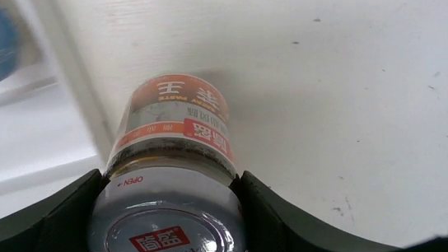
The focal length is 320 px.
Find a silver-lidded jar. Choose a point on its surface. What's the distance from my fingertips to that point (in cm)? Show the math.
Where the fingertips would meet: at (171, 178), depth ≈ 14.9 cm
Silver-lidded jar: at (165, 231), depth ≈ 11.5 cm
Forward = object depth − fingertip depth = 11.5 − 14.9 = -3.4 cm
Right of the fingertips ≈ -0.1 cm
Down from the fingertips ≈ 1.5 cm
Total distance = √(forward² + right² + down²) = √((-3.4)² + (-0.1)² + 1.5²) = 3.7 cm
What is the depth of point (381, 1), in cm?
23.8
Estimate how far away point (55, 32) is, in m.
0.240
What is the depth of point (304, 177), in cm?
30.8
